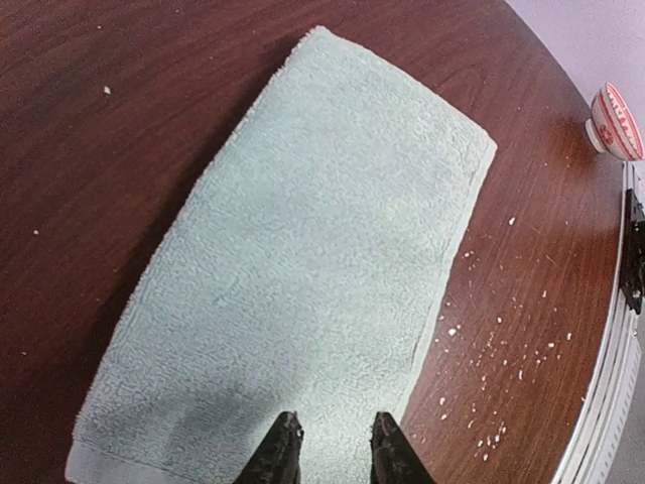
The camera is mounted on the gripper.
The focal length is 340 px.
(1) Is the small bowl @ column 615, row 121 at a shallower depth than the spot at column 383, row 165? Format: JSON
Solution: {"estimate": false}
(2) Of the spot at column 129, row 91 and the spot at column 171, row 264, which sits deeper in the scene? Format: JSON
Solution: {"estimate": "spot at column 129, row 91"}
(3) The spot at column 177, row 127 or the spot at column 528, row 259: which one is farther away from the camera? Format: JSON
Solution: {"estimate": "spot at column 528, row 259"}
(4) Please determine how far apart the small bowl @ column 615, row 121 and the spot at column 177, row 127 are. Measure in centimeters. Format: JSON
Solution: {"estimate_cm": 45.4}
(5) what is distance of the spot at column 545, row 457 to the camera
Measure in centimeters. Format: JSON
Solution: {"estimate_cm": 20.0}
